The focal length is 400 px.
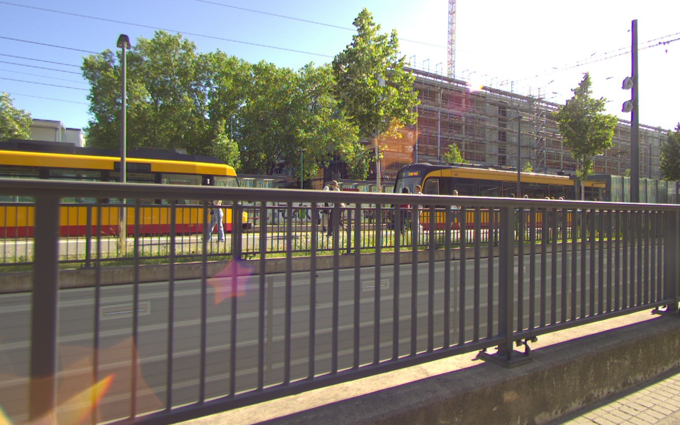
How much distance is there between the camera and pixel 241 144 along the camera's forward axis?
4084 centimetres

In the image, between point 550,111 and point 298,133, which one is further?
point 298,133

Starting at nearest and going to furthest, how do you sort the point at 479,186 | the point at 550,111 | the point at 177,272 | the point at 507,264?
the point at 507,264 → the point at 177,272 → the point at 550,111 → the point at 479,186

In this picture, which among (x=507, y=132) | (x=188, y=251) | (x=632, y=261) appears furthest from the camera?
(x=507, y=132)

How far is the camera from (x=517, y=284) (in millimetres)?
11605

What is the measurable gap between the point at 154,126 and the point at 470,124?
164 ft

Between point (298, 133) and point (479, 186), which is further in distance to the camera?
point (298, 133)

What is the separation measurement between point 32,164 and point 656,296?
16529mm

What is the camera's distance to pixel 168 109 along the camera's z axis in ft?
154

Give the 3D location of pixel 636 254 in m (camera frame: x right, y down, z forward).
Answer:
(2.55, 0.34, 3.51)

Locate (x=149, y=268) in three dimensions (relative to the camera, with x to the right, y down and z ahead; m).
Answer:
(-3.20, 0.90, 6.71)

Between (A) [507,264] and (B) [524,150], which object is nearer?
(A) [507,264]

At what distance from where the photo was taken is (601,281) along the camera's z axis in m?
3.31

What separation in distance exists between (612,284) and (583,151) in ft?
48.6

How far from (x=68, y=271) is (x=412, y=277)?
6.90 meters

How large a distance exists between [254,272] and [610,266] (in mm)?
5835

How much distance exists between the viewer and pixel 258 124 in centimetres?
4888

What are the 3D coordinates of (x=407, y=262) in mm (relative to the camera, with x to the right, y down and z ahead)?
(1591, 1128, 9544)

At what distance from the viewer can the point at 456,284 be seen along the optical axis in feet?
34.5

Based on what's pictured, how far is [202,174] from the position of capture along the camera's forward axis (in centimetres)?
1835

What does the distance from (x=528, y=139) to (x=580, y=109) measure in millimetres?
63265

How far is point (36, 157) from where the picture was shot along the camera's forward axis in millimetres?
13351

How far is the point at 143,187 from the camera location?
1390 millimetres
